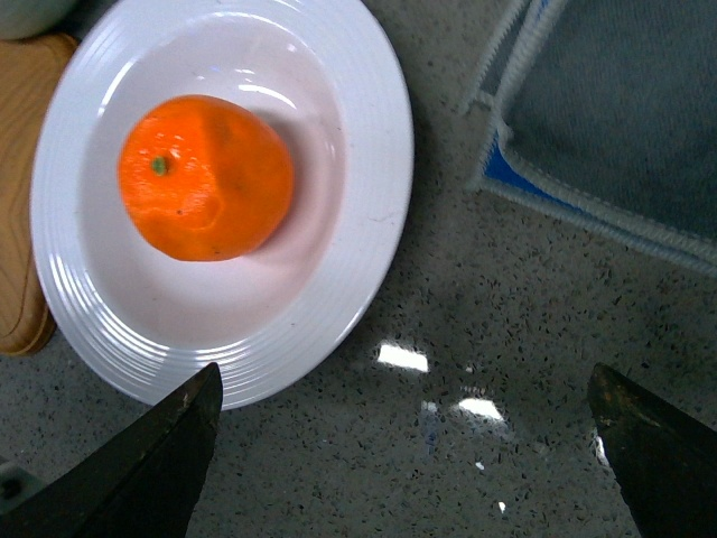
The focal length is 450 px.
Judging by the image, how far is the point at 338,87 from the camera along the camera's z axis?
194 millimetres

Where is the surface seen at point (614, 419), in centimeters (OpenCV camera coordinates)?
(5.3, 3.0, 9.1)

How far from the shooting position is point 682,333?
0.168 metres

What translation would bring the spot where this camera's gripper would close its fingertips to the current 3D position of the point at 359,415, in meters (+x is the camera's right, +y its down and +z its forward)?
(-0.008, 0.045, 0.113)

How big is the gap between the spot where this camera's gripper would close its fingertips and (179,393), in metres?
0.045

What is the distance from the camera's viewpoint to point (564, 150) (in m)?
0.174

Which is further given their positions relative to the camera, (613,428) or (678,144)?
(678,144)

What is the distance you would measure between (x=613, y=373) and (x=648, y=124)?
116 millimetres

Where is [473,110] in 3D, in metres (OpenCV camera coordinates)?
(0.051, -0.074, 0.199)

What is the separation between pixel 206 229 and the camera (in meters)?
0.185

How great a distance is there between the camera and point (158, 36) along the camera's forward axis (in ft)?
0.792

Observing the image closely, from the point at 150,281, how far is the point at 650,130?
24.3 centimetres

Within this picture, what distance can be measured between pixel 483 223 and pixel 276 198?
0.092m

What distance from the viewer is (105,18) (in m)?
0.244

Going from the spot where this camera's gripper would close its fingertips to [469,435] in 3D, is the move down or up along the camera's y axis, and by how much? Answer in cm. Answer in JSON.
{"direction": "down", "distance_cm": 4.8}

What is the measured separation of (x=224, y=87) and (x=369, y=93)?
0.099 meters

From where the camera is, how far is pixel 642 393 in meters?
0.087

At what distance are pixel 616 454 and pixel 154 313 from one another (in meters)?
0.215

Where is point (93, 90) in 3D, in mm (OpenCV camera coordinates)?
(-149, -104, 248)

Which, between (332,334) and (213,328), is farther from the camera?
(213,328)

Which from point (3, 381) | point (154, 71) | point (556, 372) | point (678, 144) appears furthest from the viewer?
point (3, 381)

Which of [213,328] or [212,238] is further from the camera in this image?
[213,328]

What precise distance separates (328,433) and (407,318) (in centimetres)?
6.9

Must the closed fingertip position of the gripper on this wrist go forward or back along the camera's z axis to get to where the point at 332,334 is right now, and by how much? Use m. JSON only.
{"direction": "forward", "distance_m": 0.082}

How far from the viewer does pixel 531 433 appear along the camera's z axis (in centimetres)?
18.5

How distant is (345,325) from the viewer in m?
0.181

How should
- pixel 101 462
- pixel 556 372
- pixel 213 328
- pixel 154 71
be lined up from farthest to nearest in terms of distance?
pixel 154 71 → pixel 213 328 → pixel 556 372 → pixel 101 462
